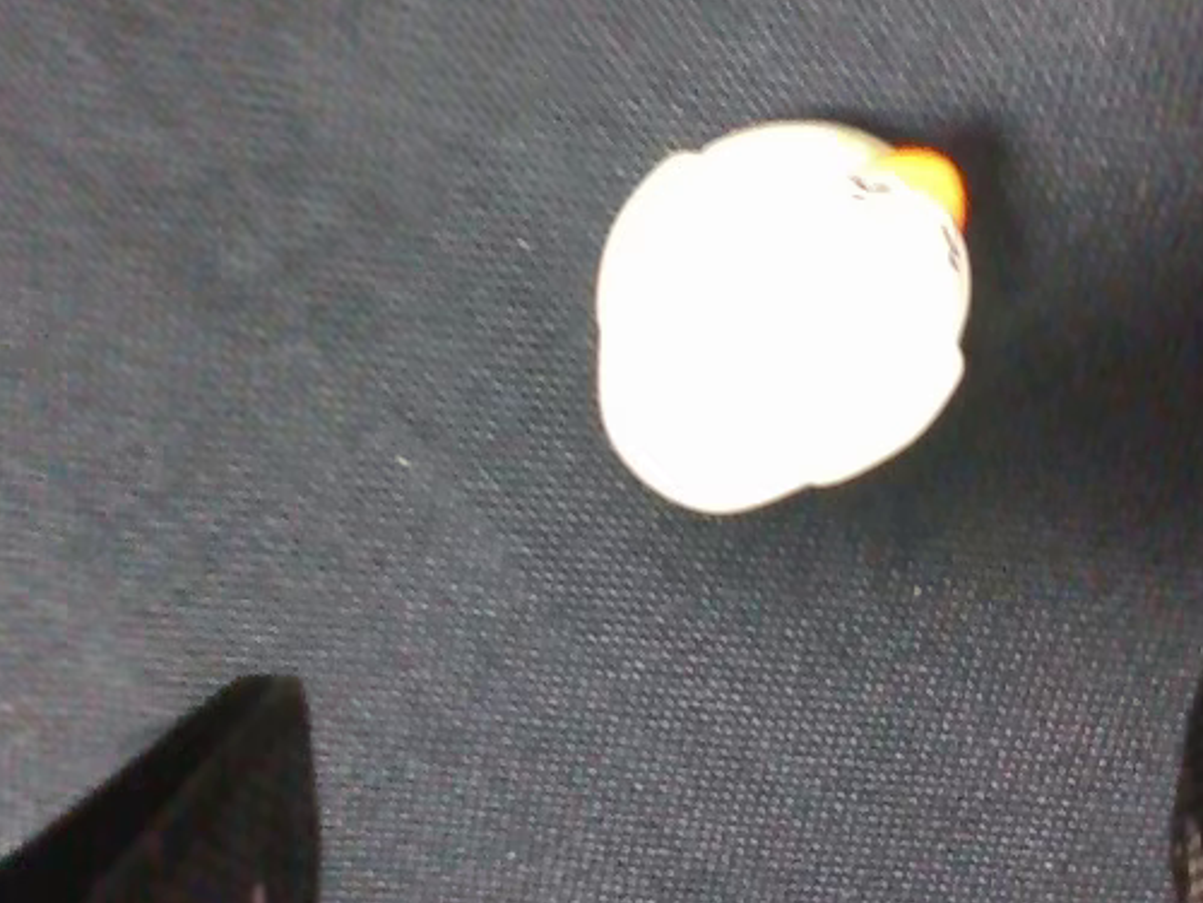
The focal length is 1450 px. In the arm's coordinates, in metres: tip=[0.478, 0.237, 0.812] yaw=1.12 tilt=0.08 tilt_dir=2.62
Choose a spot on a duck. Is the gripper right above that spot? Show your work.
Duck: pixel (780, 311)
Going straight down, the gripper lands at: (719, 508)
Error right in the picture ≈ 0.006 m
Error up in the picture ≈ 0.027 m
Picture right, in the arm's axes = (cos(yaw), sin(yaw)) = (cos(1.12), sin(1.12)) = (0.436, 0.900)
Picture up, in the arm's axes = (-sin(yaw), cos(yaw)) = (-0.900, 0.436)
Move = error right × picture right + error up × picture up = 0.006 × (0.436, 0.900) + 0.027 × (-0.900, 0.436) = (-0.022, 0.017) m
New position = tip + move = (0.478, 0.237) + (-0.022, 0.017) = (0.456, 0.254) m
Distance to move = √((-0.022)² + 0.017²) = 0.028 m
Lined up (within 0.02 m)? 0.028 ≥ 0.02, so no
